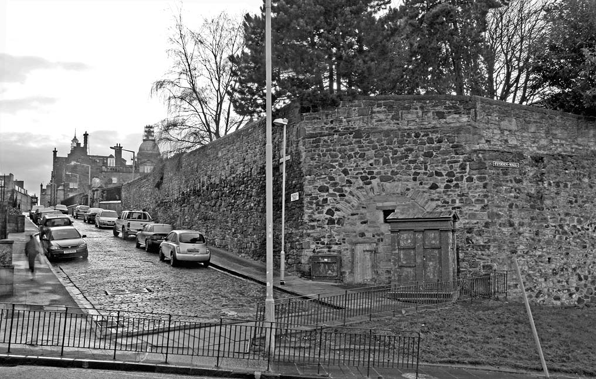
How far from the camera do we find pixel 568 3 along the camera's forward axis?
2161 centimetres

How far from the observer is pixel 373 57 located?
19625mm

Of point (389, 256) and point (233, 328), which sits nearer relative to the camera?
point (233, 328)

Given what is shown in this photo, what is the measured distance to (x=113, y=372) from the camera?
28.4ft

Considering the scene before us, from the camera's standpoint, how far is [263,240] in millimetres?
22656

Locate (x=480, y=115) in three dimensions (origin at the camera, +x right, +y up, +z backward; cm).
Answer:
(655, 267, -1798)

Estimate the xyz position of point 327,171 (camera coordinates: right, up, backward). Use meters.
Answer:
(1.12, 0.69, -19.23)

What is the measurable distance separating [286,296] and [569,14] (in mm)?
16910

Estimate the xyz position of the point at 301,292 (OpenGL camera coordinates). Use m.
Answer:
(0.10, -3.28, -15.93)

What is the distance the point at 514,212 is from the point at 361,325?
9030 mm

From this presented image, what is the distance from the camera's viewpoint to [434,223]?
14.5 metres

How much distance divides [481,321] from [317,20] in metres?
13.0

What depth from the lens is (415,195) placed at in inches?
720

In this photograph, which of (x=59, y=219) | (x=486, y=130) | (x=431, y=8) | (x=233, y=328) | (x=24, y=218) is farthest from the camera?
(x=24, y=218)

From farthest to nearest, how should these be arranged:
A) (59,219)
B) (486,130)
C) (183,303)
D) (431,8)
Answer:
(59,219) > (431,8) > (486,130) > (183,303)

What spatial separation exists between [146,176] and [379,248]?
29.8 meters

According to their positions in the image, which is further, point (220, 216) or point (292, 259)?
point (220, 216)

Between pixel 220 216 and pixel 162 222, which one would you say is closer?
pixel 220 216

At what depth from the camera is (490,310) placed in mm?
13555

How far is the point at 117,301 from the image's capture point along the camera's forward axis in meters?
14.1

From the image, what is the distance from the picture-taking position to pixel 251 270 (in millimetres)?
20312

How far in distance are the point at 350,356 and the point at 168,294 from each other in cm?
712

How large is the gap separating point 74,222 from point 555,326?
42728 mm
